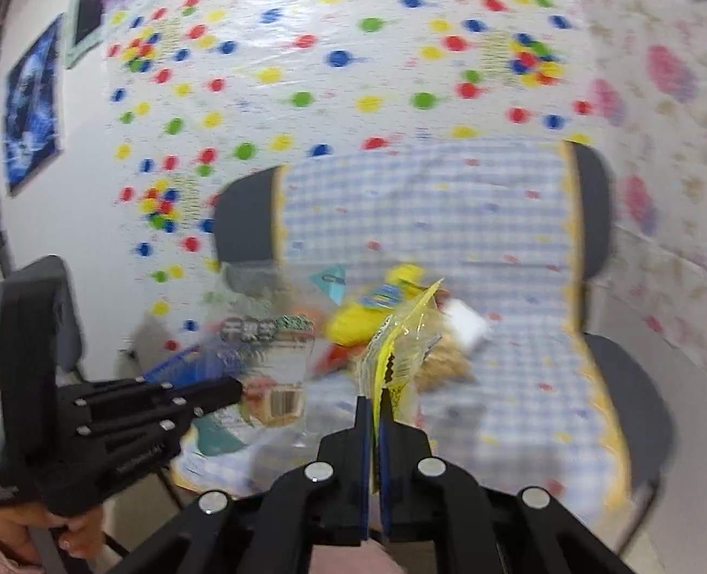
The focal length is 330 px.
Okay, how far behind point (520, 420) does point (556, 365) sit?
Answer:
approx. 3.4 in
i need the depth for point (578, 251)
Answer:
approx. 19.4 in
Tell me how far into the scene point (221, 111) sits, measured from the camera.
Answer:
approx. 27.5 in
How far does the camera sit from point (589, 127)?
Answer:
approx. 24.0 in
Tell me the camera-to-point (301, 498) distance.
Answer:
approx. 2.5 in
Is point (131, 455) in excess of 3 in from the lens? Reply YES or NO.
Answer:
YES
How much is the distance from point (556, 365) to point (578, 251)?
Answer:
approx. 8.4 in
